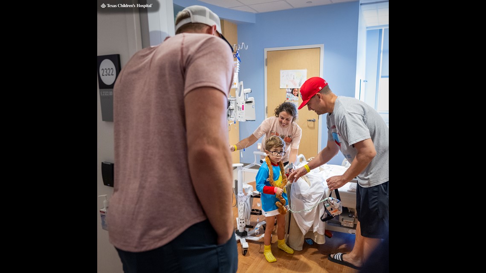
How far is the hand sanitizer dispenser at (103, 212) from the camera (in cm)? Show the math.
Endpoints: (103, 194), (104, 230)
Real size ≈ 14.8 cm
Size in pixels = √((104 − 103)² + (230 − 194)²) = 36 px
Focal length ≈ 290 px
Distance = focal length × real size ÷ size in pixels = 290 × 14.8 ÷ 36 = 119.2 cm
